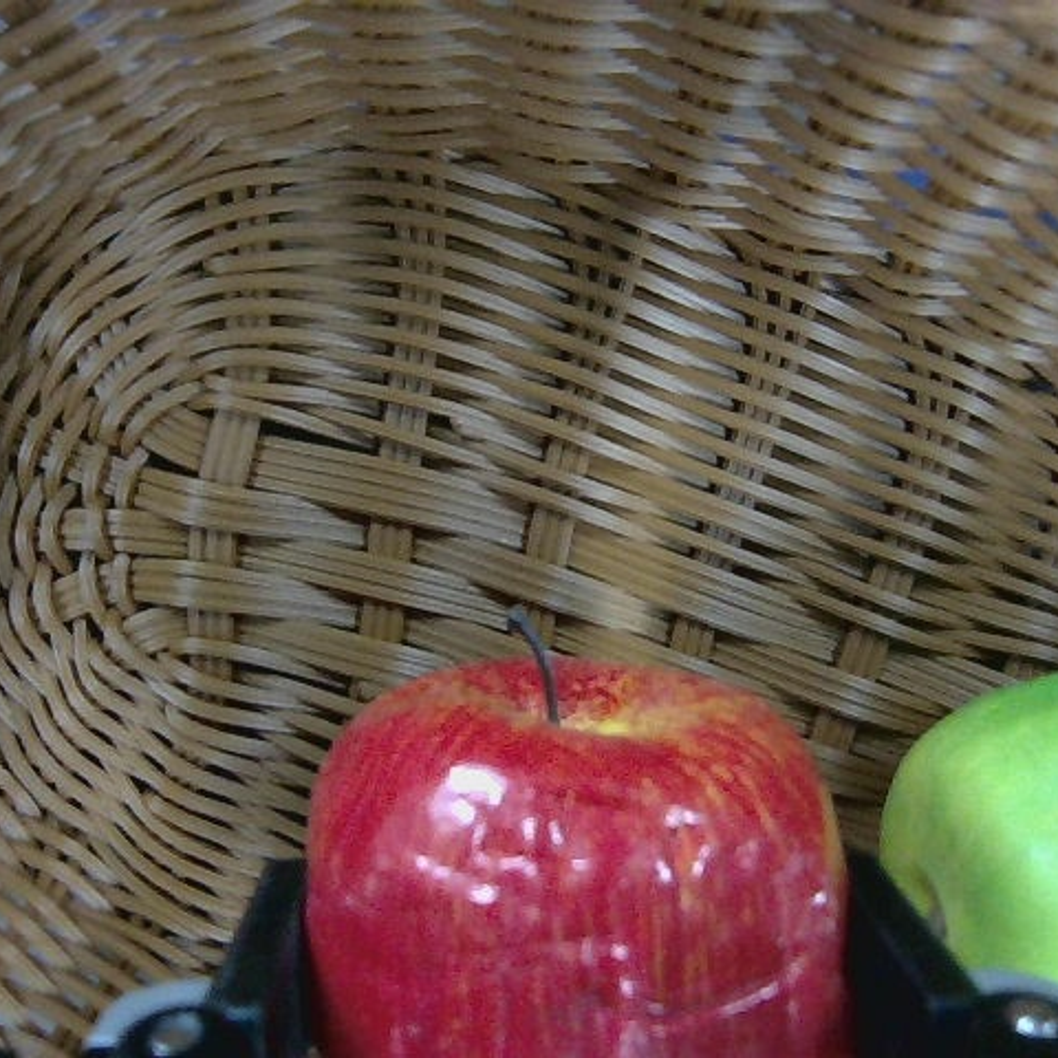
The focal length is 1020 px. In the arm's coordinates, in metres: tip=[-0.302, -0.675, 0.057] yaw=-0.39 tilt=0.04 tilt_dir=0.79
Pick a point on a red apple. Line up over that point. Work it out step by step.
Red apple: at (576, 871)
Spot straight below the gripper: (569, 904)
Offset right in the picture ≈ -0.003 m
Offset up in the picture ≈ 0.023 m
Picture right, in the arm's axes = (cos(yaw), sin(yaw)) = (cos(-0.39), sin(-0.39)) = (0.925, -0.380)
Picture up, in the arm's axes = (-sin(yaw), cos(yaw)) = (0.380, 0.925)
Move = offset right · picture right + offset up · picture up = -0.003 · (0.925, -0.380) + 0.023 · (0.380, 0.925) = (0.006, 0.022) m
Goal = tip + move = (-0.302, -0.675) + (0.006, 0.022) = (-0.296, -0.653) m
Length of the move = √(0.006² + 0.022²) = 0.023 m
Lined up already (within 0.02 m)? 0.023 ≥ 0.02, so no
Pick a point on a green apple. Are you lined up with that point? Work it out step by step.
Green apple: at (1048, 838)
Spot straight below the gripper: (569, 904)
Offset right in the picture ≈ 0.070 m
Offset up in the picture ≈ 0.012 m
Picture right, in the arm's axes = (cos(yaw), sin(yaw)) = (cos(-0.39), sin(-0.39)) = (0.925, -0.380)
Picture up, in the arm's axes = (-sin(yaw), cos(yaw)) = (0.380, 0.925)
Move = offset right · picture right + offset up · picture up = 0.070 · (0.925, -0.380) + 0.012 · (0.380, 0.925) = (0.069, -0.016) m
Goal = tip + move = (-0.302, -0.675) + (0.069, -0.016) = (-0.233, -0.691) m
Length of the move = √(0.069² + (-0.016)²) = 0.071 m
Lined up (within 0.02 m)? 0.071 ≥ 0.02, so no
